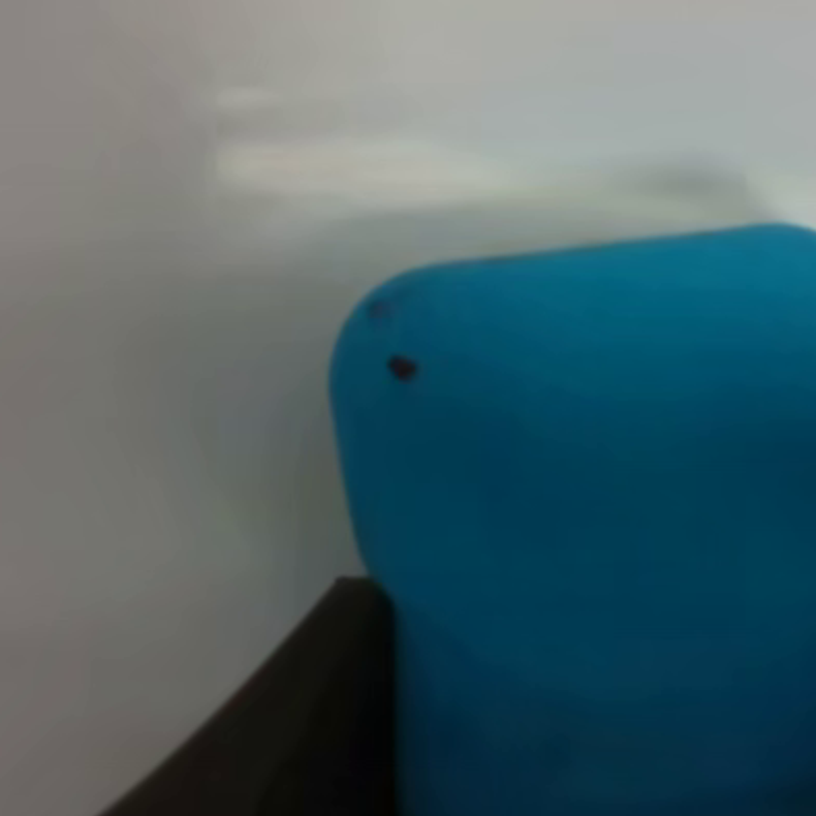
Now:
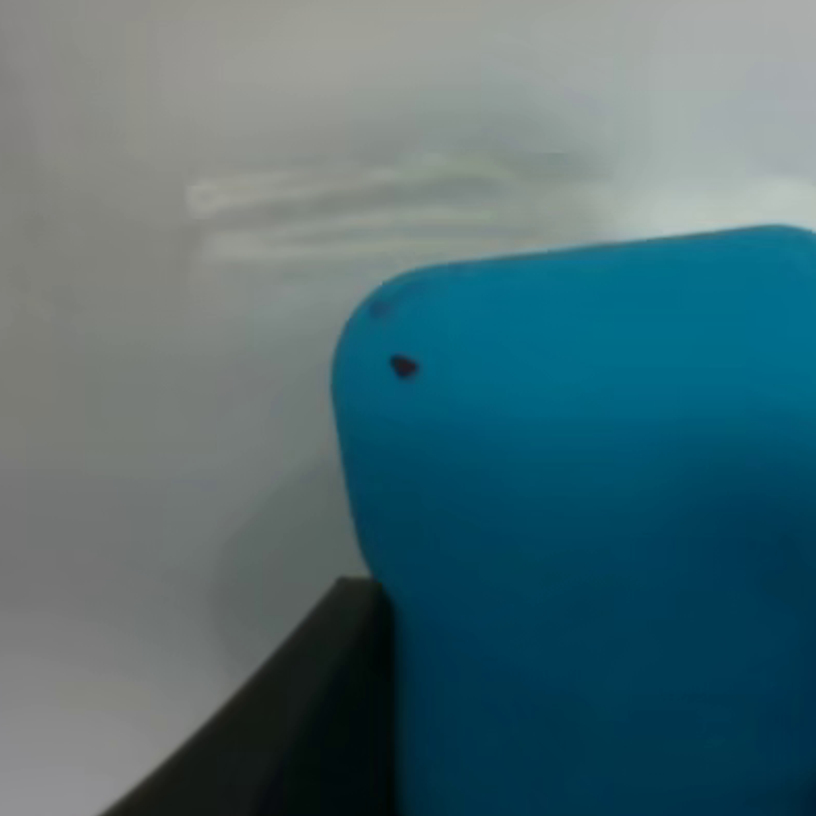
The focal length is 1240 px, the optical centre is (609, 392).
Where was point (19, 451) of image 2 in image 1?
out of view
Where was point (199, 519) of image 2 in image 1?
out of view
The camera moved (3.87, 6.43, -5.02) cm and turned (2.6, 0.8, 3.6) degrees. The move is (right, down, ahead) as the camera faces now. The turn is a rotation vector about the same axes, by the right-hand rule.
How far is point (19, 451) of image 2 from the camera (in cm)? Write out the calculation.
In image 1: out of view, so can't triangulate
Estimated depth ~ 16.5 cm
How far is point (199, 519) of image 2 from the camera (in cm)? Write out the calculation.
In image 1: out of view, so can't triangulate
Estimated depth ~ 16.3 cm
